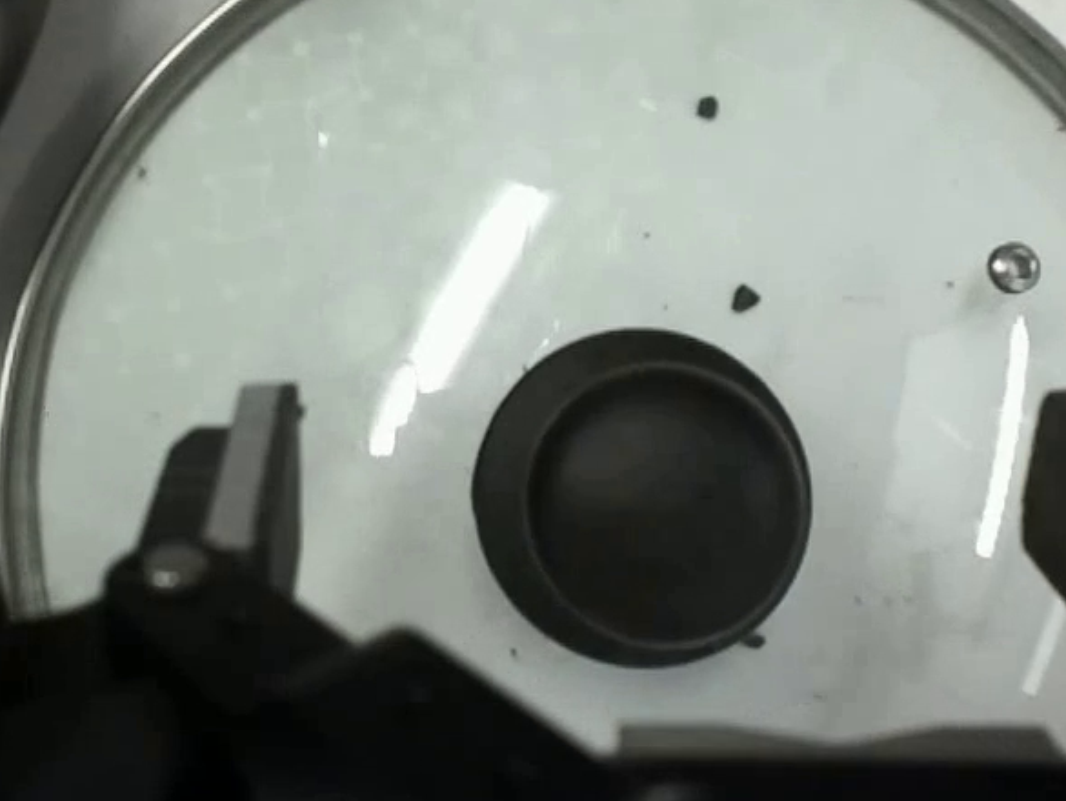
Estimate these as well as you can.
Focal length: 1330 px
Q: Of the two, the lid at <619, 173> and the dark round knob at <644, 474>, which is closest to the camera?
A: Looks like the dark round knob.
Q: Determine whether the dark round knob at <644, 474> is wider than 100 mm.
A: Nope
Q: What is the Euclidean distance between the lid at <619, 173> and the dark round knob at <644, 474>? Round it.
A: Somewhere around 8 cm.
